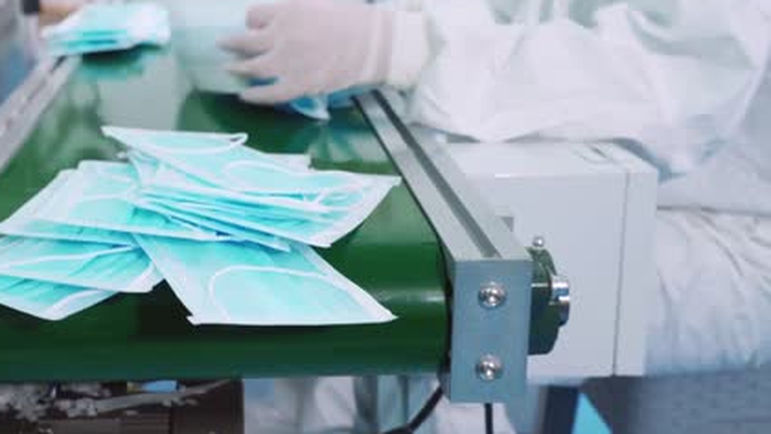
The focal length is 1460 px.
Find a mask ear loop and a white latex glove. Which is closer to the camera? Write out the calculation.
Mask ear loop: pixel (280, 273), depth ≈ 82.0 cm
White latex glove: pixel (322, 46), depth ≈ 116.0 cm
Depths: 82.0 < 116.0
Answer: mask ear loop
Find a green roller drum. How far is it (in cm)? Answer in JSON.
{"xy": [159, 313], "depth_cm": 80.8}
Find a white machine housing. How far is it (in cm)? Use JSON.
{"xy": [580, 241], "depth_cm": 100.9}
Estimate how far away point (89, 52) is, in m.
1.458
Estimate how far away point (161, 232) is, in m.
0.833
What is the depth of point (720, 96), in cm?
108.0
